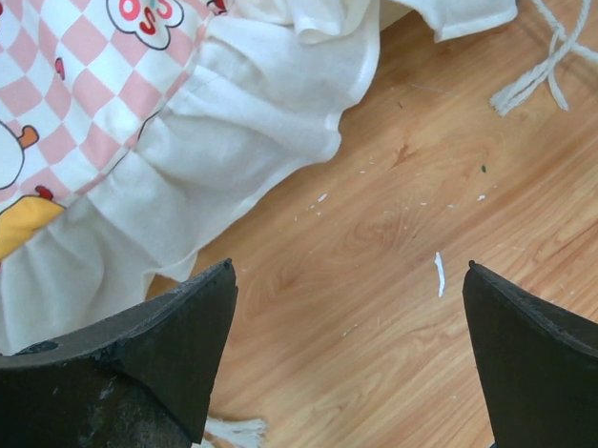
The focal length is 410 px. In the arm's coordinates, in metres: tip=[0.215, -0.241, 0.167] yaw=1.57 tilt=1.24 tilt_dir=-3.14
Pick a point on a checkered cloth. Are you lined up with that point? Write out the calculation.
Checkered cloth: pixel (74, 69)
Where the gripper would land, going straight down: (347, 320)
Offset right in the image: about -0.128 m
Offset up in the image: about 0.094 m
Image right, in the arm's axes = (cos(yaw), sin(yaw)) = (cos(1.57), sin(1.57)) = (0.001, 1.000)
Image up, in the arm's axes = (-sin(yaw), cos(yaw)) = (-1.000, 0.001)
Move = offset right * image right + offset up * image up = -0.128 * (0.001, 1.000) + 0.094 * (-1.000, 0.001) = (-0.094, -0.128) m
New position = tip + move = (0.215, -0.241) + (-0.094, -0.128) = (0.121, -0.369) m
Length of the move = sqrt((-0.094)^2 + (-0.128)^2) = 0.159 m
Lined up (within 0.02 m)? 0.159 >= 0.02, so no
